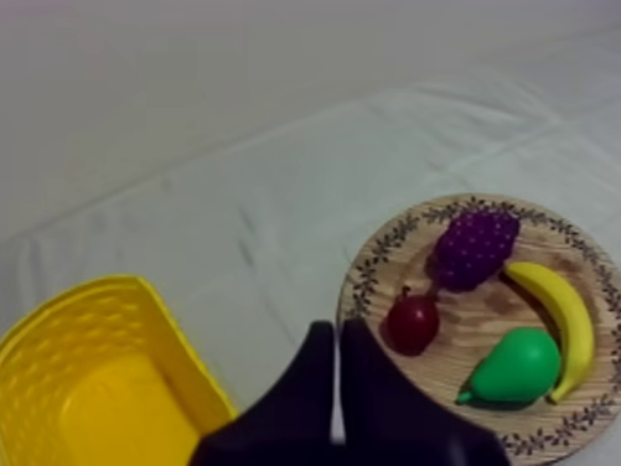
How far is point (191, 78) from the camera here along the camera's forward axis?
0.587 m

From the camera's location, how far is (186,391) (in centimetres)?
42.1

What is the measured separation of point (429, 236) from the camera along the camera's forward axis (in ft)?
1.752

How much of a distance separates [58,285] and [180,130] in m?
0.262

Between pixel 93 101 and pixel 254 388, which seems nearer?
pixel 254 388

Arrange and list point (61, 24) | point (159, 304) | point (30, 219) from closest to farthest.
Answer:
1. point (159, 304)
2. point (61, 24)
3. point (30, 219)

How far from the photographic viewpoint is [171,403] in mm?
434

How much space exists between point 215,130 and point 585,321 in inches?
20.65

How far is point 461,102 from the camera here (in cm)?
71.0

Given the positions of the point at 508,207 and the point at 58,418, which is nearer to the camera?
the point at 58,418

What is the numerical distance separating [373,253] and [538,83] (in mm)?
491

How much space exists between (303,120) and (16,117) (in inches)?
15.95

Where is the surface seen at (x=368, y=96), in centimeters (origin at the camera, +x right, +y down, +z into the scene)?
(9.1, -21.6, 73.2)

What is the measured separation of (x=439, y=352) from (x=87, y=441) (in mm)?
361

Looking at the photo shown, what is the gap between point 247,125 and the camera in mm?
674

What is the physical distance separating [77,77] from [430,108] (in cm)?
50.5

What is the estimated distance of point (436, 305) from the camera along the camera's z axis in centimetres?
48.3

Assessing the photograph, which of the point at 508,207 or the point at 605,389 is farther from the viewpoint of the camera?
the point at 508,207

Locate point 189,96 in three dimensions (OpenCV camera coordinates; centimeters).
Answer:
(-16.0, -18.0, 60.0)

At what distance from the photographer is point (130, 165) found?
0.622 metres

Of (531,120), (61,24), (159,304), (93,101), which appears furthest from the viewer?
(531,120)

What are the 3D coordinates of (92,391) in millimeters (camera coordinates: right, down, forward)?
(-226, 162, 439)

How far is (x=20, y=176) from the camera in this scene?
0.548 metres
